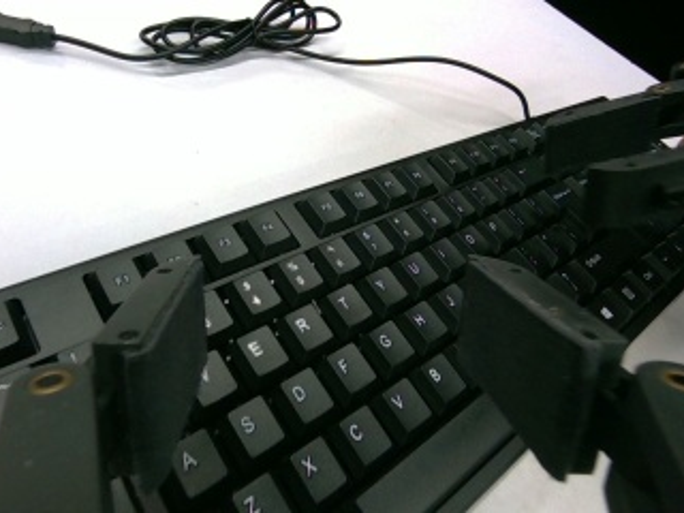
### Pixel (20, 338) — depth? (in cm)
About 12.0 cm.

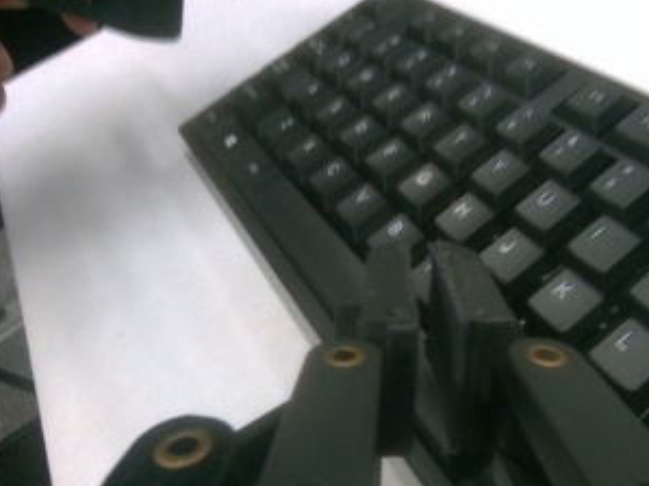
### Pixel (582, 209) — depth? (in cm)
About 12.2 cm.

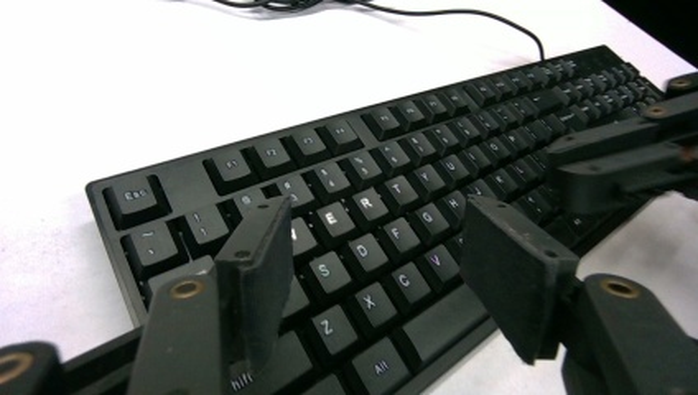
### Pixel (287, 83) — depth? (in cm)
About 22.1 cm.

